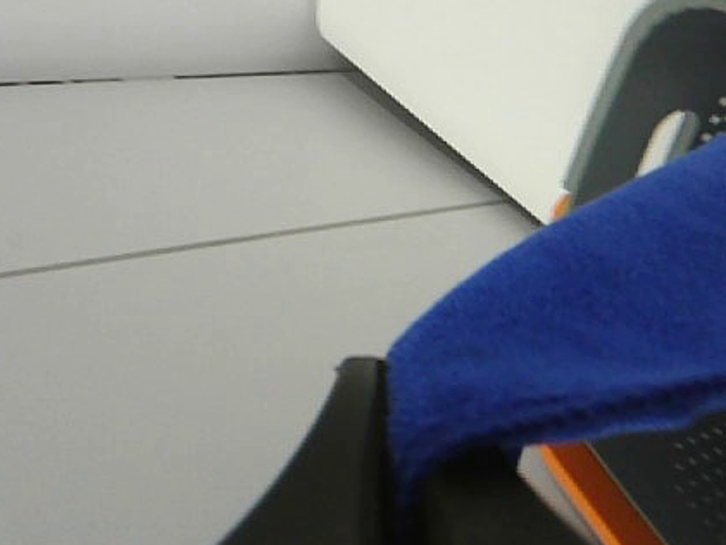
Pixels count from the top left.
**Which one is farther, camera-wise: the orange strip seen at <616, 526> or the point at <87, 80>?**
The point at <87, 80>

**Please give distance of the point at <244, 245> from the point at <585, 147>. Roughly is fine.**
Approximately 332 mm

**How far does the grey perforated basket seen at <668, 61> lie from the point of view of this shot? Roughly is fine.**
Approximately 381 mm

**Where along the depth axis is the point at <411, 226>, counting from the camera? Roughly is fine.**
Approximately 727 mm

